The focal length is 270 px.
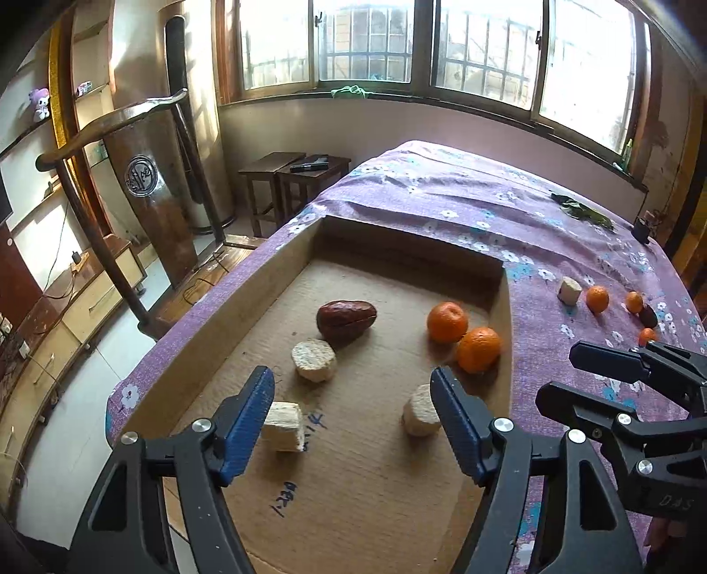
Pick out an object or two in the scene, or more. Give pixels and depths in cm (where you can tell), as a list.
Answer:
- dark red date (346,319): 19.6 cm
- shallow cardboard tray (283,282): 25.1 cm
- wooden chair (132,176)

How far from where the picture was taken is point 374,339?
215 mm

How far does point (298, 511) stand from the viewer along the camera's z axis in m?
0.12

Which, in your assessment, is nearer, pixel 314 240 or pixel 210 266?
pixel 314 240

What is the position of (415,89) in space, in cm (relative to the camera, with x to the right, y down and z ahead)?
(33.4, -112.3, 111.7)

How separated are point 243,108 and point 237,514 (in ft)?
6.53

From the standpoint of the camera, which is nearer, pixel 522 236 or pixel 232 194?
pixel 522 236

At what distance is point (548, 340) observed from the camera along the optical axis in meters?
0.22

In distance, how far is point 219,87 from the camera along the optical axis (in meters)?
1.29

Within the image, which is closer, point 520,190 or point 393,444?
point 393,444

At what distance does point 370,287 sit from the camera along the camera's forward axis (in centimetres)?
26.1

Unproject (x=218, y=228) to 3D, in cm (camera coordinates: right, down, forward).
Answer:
(-43.1, -22.1, 77.1)

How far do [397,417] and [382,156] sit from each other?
55.5 centimetres

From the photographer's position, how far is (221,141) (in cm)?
145.1

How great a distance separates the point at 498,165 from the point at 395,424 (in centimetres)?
73.8

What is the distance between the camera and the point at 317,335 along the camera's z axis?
216 millimetres

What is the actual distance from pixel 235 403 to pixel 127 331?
156.9 centimetres

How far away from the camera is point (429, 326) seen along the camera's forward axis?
20.9cm
